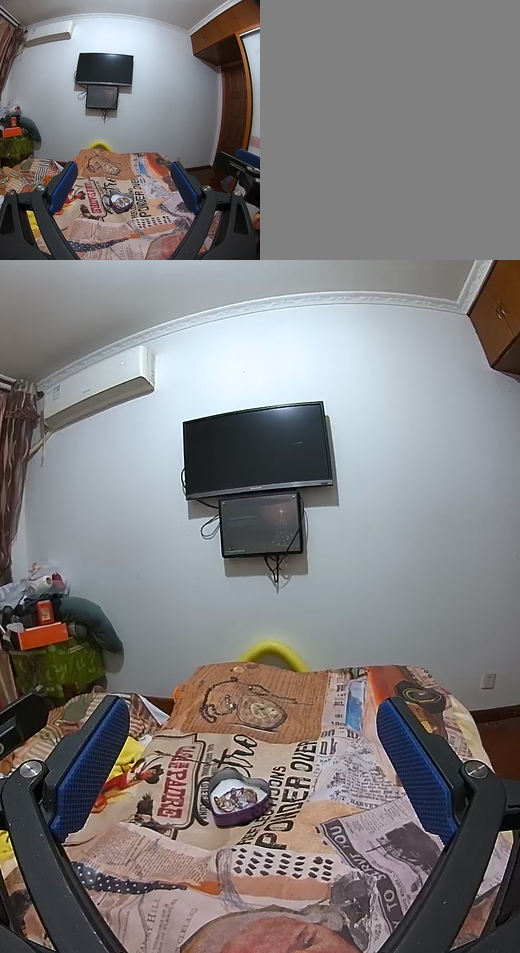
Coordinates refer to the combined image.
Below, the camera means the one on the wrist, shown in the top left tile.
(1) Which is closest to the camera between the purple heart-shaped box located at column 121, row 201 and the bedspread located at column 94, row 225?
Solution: the bedspread
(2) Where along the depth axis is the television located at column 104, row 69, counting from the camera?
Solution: 1.42 meters
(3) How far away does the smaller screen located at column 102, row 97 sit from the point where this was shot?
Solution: 1.47 meters
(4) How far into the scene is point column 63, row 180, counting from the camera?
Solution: 0.09 meters
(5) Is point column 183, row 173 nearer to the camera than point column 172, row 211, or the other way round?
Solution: point column 183, row 173
